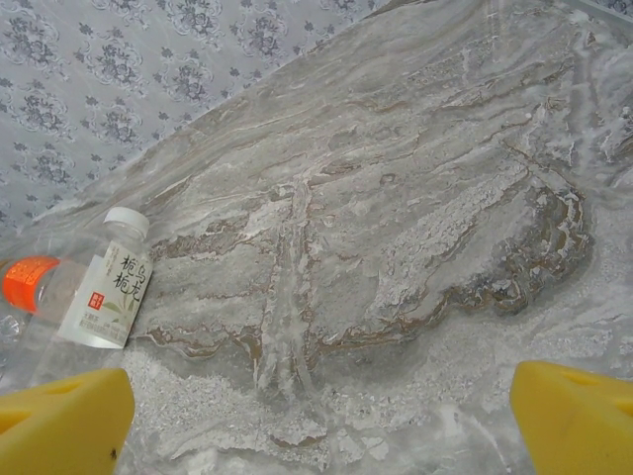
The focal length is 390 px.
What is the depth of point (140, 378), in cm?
32.4
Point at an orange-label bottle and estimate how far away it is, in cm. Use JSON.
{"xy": [21, 281], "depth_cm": 36.2}
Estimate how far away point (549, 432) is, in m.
0.080
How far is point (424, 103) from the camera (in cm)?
36.7
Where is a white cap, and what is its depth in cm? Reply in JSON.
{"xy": [129, 217], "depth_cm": 36.9}
